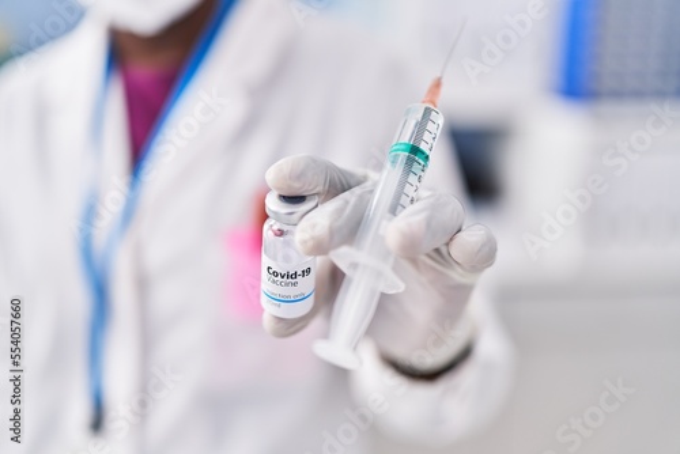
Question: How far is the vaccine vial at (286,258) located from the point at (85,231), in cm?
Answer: Roughly 26.2 centimetres.

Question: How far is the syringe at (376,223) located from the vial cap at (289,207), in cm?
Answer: Roughly 3.3 centimetres.

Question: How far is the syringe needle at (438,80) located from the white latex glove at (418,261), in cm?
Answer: Roughly 7.3 centimetres.

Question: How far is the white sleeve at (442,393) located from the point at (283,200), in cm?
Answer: Roughly 21.0 centimetres.

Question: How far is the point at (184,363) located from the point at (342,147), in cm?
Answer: Roughly 15.9 centimetres.

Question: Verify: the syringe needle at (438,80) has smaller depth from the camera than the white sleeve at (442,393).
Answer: Yes.

